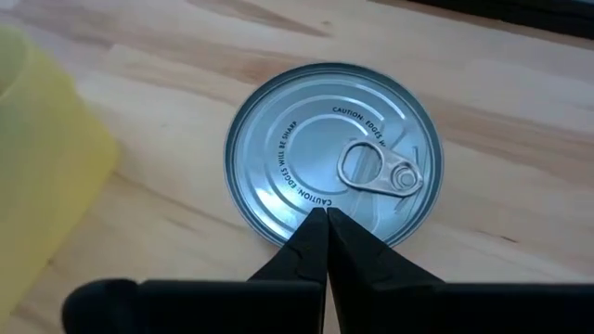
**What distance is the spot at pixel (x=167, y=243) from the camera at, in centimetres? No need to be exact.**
13

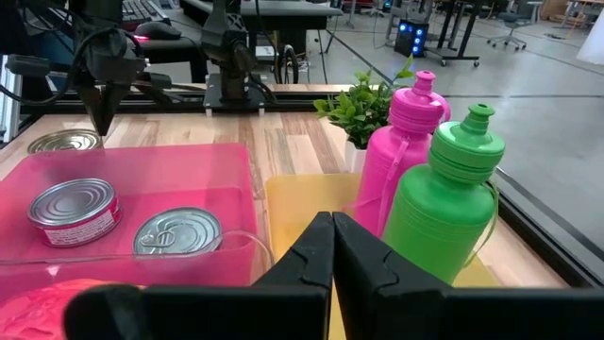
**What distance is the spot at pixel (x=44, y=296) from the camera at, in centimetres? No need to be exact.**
17

